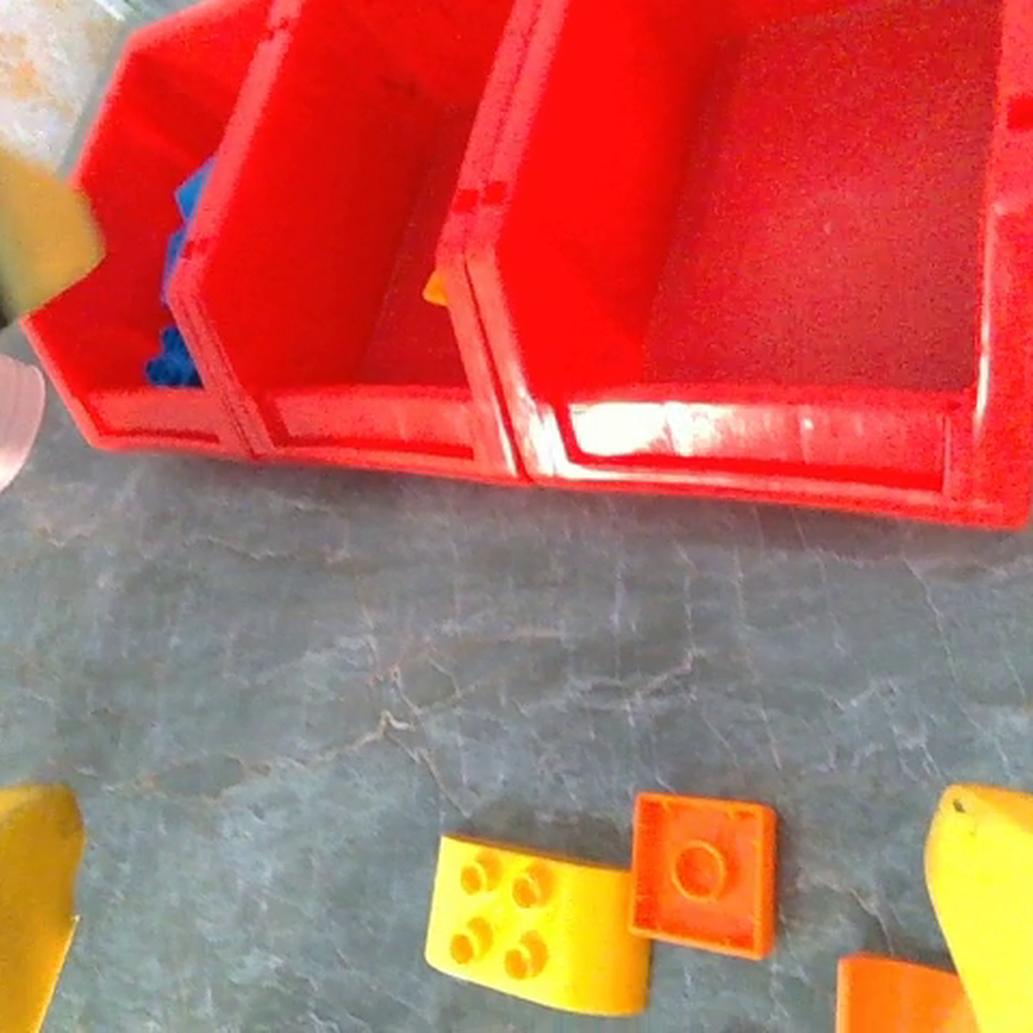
Any idea how far the yellow brick at x=530, y=926 is from the orange square brick at x=702, y=851 (centimeters)? A rough figure will do.
=> about 5 centimetres
How wide must the gripper open to fit around the orange square brick at x=702, y=851 (centimeters)? A rough figure will do.
=> about 3 centimetres
